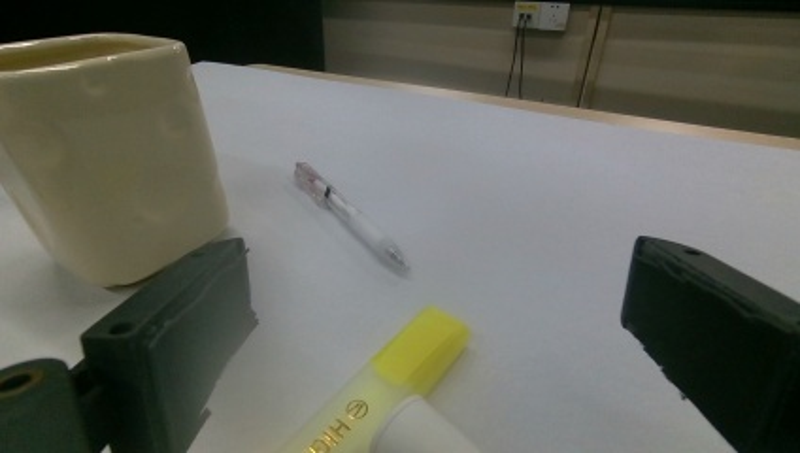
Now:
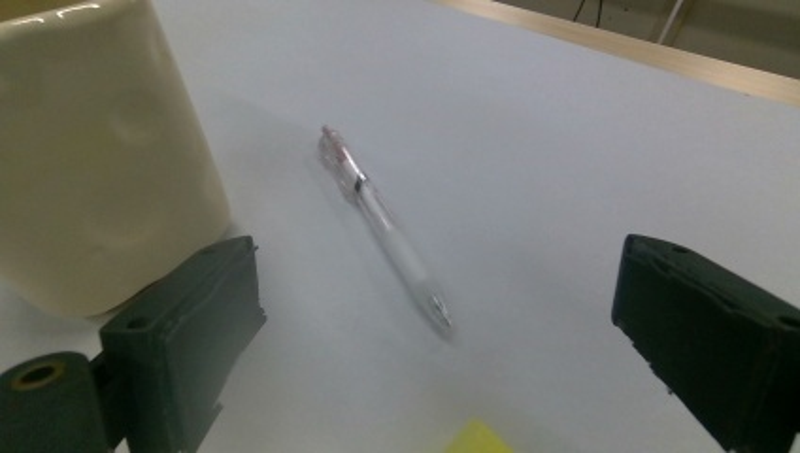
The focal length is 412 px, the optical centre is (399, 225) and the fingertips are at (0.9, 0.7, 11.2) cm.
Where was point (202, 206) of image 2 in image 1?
[210, 202]
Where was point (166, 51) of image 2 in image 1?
[195, 86]
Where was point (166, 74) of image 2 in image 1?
[195, 97]
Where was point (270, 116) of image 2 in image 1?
[253, 162]
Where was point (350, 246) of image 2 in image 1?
[324, 232]
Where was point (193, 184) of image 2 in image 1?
[205, 182]
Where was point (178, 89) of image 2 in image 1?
[200, 110]
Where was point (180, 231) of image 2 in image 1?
[193, 220]
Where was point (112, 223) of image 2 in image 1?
[147, 202]
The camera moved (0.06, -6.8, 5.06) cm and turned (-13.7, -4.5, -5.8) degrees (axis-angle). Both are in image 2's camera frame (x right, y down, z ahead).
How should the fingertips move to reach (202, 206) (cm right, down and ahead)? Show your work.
Match in image 1: (210, 202)
Lens distortion: small
With the camera's turn undone = (210, 202) rotated by (13.7, 4.5, 5.8) degrees = (248, 84)
Shift in y = 84 - 206 = -122 px
Pixels from centre = 84 - 225 = -141 px
Depth = (focal length * move down - pixels from centre * move ahead) / shift = (412 * (-6.8) - (-141) * 5.06) / (-122) = (-2801.6 - (-713.46)) / (-122) = -2088.14 / (-122) = 17.1 cm
Right of the camera = (x - centre x) * depth / focal length = (202 - 399) * 17.1 / 412 = -8.2 cm
Down from the camera = (y - centre y) * depth / focal length = (206 - 225) * 17.1 / 412 = -0.8 cm
Offset = (right, down, depth) - fingertips = (-8.2, -0.8, 17.1) - (0.9, 0.7, 11.2) = (-9.1, -1.5, 5.9) cm
Between the fingers? no
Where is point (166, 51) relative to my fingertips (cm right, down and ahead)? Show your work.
Match in image 1: (195, 86)
Lens distortion: small
With the camera's turn undone = (195, 86) rotated by (13.7, 4.5, 5.8) degrees = (233, -49)
Shift in y = -49 - 51 = -100 px
Pixels from centre = -49 - 225 = -274 px
Depth = (focal length * move down - pixels from centre * move ahead) / shift = (412 * (-6.8) - (-274) * 5.06) / (-100) = (-2801.6 - (-1386.44)) / (-100) = -1415.16 / (-100) = 14.2 cm
Right of the camera = (x - centre x) * depth / focal length = (166 - 399) * 14.2 / 412 = -8.0 cm
Down from the camera = (y - centre y) * depth / focal length = (51 - 225) * 14.2 / 412 = -6.0 cm
Offset = (right, down, depth) - fingertips = (-8.0, -6.0, 14.2) - (0.9, 0.7, 11.2) = (-8.9, -6.7, 3.0) cm
Between the fingers? no
